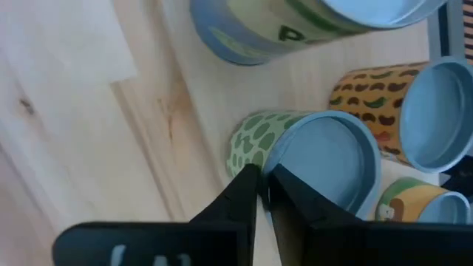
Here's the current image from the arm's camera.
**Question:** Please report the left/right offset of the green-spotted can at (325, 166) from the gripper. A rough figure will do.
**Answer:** It's 0.03 meters right.

